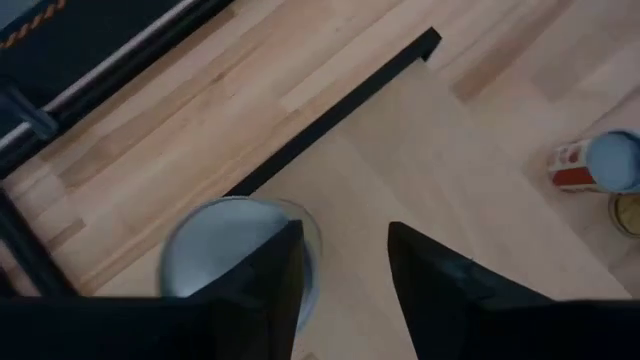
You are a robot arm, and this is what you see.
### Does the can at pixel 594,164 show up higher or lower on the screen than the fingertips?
higher

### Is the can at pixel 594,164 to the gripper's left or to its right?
right

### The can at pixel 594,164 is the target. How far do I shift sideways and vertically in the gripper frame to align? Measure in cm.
right: 26.3 centimeters, then down: 3.7 centimeters

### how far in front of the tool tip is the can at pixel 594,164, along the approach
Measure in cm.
21.3 centimeters

